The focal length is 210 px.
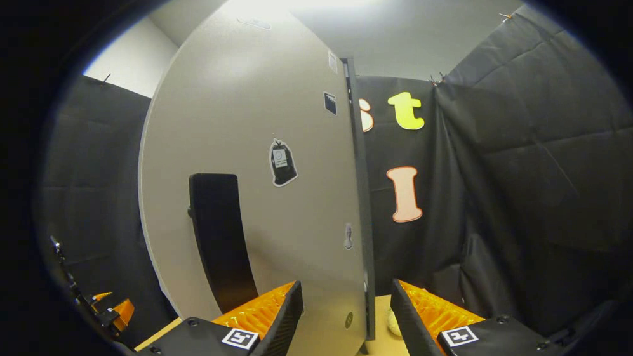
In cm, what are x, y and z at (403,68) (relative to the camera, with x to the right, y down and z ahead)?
(50.1, -79.5, 99.7)

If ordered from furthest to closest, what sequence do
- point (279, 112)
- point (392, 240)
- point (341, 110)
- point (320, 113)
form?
point (392, 240) > point (341, 110) > point (320, 113) > point (279, 112)

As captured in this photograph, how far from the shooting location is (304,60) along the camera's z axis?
255 mm

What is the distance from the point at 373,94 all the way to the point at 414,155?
0.433 meters

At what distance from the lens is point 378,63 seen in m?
1.012

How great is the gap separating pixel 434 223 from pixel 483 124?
0.586m

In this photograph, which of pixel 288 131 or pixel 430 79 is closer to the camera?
pixel 288 131

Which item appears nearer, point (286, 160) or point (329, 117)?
point (286, 160)

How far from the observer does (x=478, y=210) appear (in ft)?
2.193

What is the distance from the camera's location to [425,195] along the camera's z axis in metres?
0.860

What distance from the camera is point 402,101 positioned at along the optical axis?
0.953 metres

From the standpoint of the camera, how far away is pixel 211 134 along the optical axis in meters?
0.136

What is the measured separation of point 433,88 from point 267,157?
4.037 ft

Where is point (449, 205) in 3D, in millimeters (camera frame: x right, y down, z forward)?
(644, 138, 810)

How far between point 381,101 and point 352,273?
0.971 metres

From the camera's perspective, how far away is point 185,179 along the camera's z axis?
115mm

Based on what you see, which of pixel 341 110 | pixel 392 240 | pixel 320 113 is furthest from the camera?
pixel 392 240

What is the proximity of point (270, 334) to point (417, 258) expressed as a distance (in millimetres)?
977

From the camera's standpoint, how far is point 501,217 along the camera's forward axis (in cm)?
50.9

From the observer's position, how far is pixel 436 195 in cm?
85.2

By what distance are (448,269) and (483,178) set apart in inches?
21.21

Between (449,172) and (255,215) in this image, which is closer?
(255,215)

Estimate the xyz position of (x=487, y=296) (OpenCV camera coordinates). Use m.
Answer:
(0.718, 0.558, 0.470)
